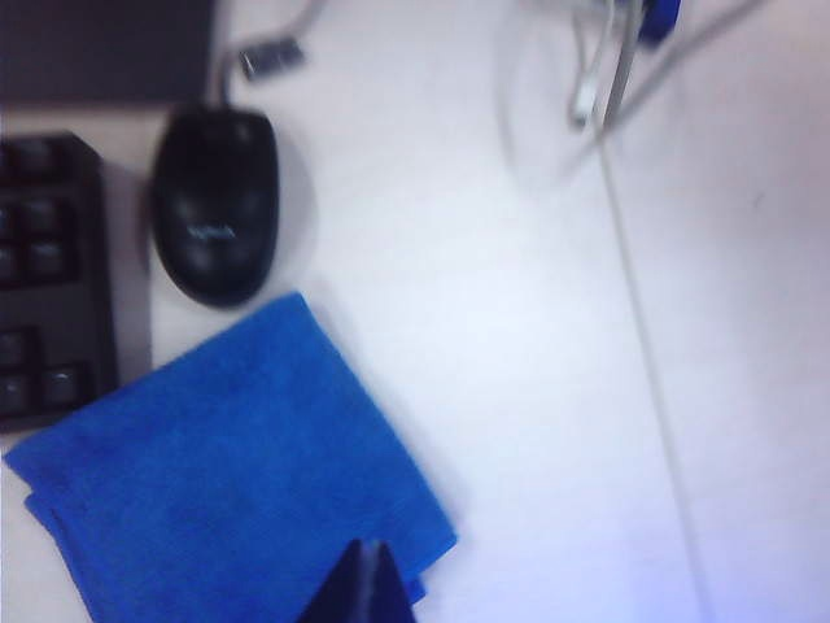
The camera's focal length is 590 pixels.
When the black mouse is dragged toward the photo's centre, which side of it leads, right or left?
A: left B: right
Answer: B: right
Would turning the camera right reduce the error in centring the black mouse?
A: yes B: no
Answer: B: no
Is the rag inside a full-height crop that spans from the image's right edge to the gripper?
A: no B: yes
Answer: A: no
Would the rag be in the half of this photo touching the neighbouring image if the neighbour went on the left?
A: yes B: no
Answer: A: yes
